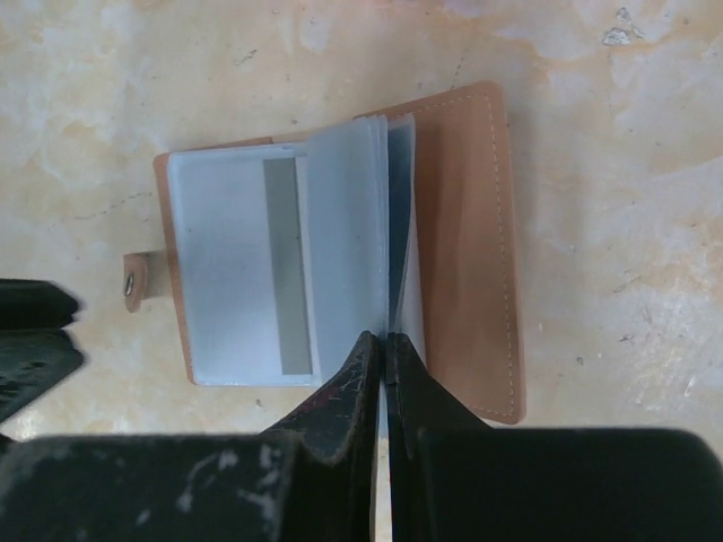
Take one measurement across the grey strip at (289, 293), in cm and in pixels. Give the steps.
Actual span ≈ 8.7 cm
Opposite edges: (279, 160), (296, 373)
Span in the image = √((296 − 279)² + (373 − 160)²) = 214 px
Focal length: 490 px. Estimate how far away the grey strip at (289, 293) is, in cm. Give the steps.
Depth = focal length × actual span / span in the image = 490 × 8.7 / 214 = 19.9 cm
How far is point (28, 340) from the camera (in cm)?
10.7
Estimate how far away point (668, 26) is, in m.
0.154
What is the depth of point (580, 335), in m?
0.175
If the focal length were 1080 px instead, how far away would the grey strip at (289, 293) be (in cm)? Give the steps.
Depth = focal length × actual span / span in the image = 1080 × 8.7 / 214 = 43.9 cm
